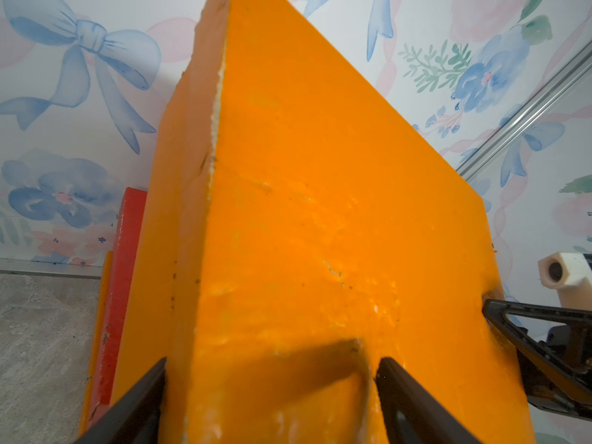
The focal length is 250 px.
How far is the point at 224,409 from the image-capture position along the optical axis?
0.199 ft

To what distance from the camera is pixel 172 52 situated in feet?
1.024

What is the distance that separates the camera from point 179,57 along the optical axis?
31.8cm

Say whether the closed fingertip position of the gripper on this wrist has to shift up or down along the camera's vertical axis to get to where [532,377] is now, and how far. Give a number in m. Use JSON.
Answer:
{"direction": "down", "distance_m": 0.090}

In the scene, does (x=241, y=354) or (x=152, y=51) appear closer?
(x=241, y=354)

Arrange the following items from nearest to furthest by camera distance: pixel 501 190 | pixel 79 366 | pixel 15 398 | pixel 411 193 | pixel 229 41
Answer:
1. pixel 229 41
2. pixel 411 193
3. pixel 15 398
4. pixel 79 366
5. pixel 501 190

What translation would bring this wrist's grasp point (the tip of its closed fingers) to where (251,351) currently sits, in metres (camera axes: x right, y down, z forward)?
(-0.006, -0.018, -0.025)

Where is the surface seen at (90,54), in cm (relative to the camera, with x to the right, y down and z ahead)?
(-24.6, -18.7, 28.4)

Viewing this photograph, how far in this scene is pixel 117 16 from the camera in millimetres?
272

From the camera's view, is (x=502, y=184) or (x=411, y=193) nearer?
(x=411, y=193)

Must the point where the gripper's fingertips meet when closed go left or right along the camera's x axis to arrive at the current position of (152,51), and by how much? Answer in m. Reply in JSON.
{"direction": "left", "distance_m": 0.174}

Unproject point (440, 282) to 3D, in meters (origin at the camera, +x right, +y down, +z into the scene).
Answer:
(0.095, 0.038, 0.170)

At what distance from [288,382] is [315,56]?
0.129 meters

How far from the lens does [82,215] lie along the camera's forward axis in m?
0.398

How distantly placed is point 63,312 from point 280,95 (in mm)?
504

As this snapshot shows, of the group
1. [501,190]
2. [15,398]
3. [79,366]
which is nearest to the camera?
[15,398]

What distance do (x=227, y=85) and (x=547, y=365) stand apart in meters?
0.287

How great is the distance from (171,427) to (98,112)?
399 millimetres

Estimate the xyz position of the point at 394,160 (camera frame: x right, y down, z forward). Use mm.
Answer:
(61, -36, 160)

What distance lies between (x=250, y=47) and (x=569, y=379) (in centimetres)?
29.3

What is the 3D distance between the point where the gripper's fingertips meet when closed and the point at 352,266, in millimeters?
47

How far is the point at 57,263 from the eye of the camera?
1.428 feet

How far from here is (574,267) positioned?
25.4 cm

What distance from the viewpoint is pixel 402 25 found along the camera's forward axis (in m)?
0.387

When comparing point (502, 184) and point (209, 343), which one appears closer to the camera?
point (209, 343)

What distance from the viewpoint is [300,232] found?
0.296 ft

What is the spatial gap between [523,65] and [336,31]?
1.319ft
